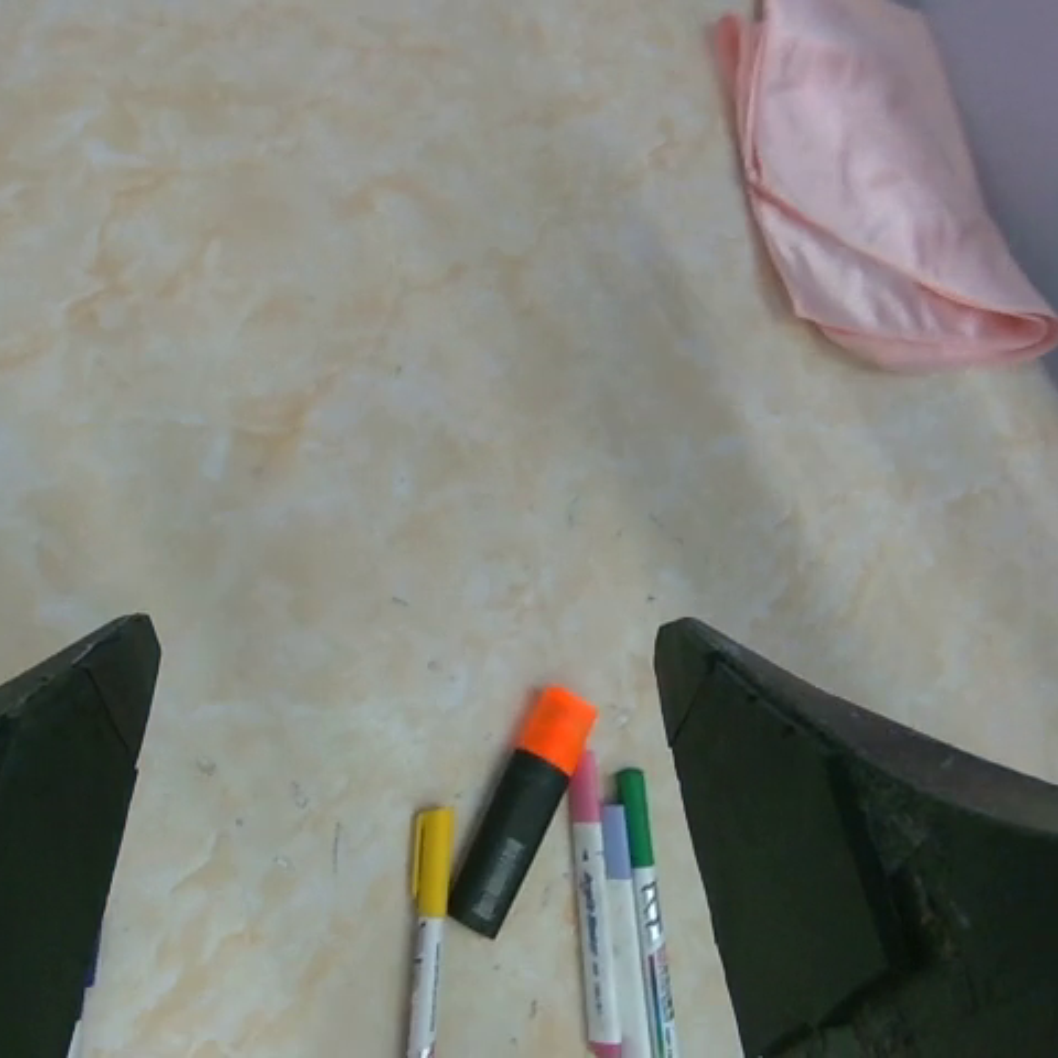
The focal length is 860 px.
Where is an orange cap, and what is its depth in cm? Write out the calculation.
Pixel: (556, 728)
Edges: (545, 756), (575, 695)
Size in pixels = √((575 - 545)² + (756 - 695)²) = 68 px
Physical size ≈ 3.0 cm
Depth = focal length · physical size / size in pixels = 860 · 3.0 / 68 = 37.9 cm
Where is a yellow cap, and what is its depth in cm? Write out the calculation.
Pixel: (439, 821)
Edges: (428, 916), (435, 810)
Size in pixels = √((435 - 428)² + (916 - 810)²) = 106 px
Physical size ≈ 4.0 cm
Depth = focal length · physical size / size in pixels = 860 · 4.0 / 106 = 32.5 cm
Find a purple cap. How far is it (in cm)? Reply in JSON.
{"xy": [616, 816], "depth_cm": 37.4}
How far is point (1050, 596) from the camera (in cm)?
53.4
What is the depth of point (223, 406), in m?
0.369
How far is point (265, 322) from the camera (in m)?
0.387
